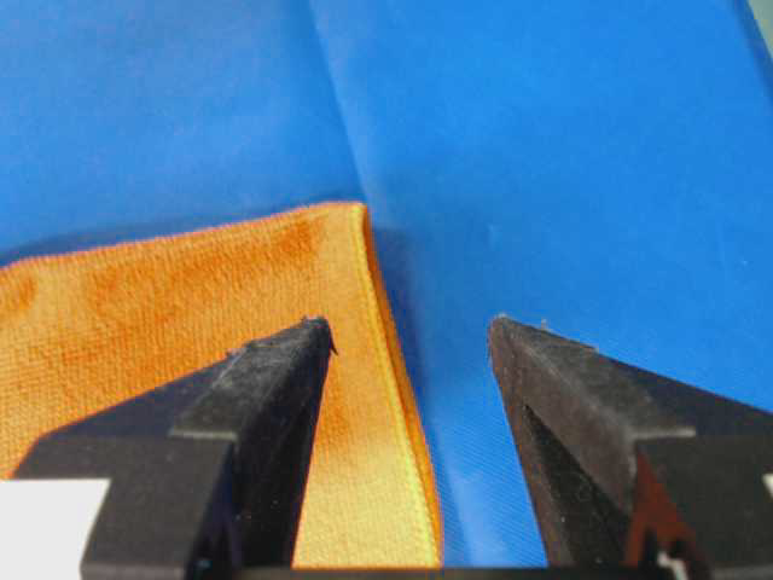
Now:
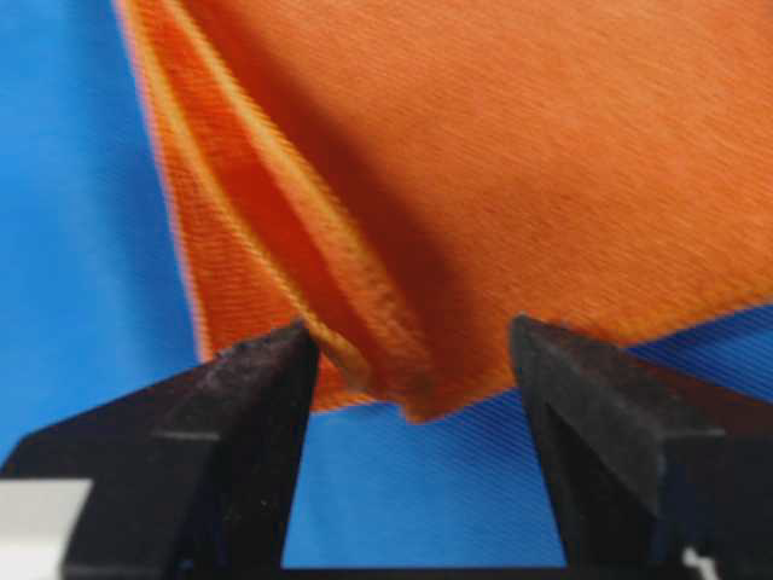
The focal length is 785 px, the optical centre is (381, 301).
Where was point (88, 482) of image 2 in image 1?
on the gripper
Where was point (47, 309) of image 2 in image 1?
out of view
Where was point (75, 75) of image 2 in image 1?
out of view
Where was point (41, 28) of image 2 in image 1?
out of view
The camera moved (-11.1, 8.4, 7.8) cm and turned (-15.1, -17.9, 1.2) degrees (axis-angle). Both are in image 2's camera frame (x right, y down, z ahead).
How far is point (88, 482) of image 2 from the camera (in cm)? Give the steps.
Same point in image 1: it moves with the camera, so can't triangulate
Depth by eye ≈ 7.8 cm
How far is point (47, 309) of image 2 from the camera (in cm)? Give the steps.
Same point in image 1: out of view, so can't triangulate
Depth by eye ≈ 21.4 cm
